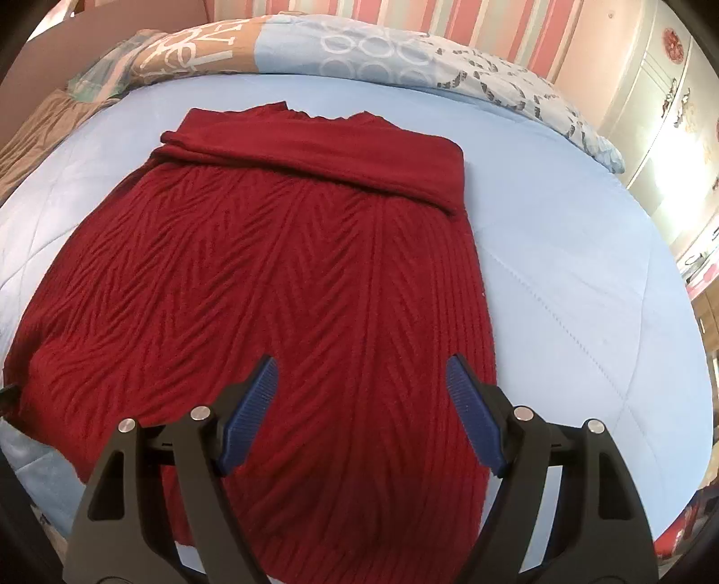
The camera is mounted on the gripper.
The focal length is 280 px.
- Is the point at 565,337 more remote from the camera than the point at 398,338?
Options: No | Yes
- Yes
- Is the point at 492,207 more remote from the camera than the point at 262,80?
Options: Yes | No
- No
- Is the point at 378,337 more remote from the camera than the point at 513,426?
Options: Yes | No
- Yes
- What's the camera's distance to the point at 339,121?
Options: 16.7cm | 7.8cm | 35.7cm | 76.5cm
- 35.7cm
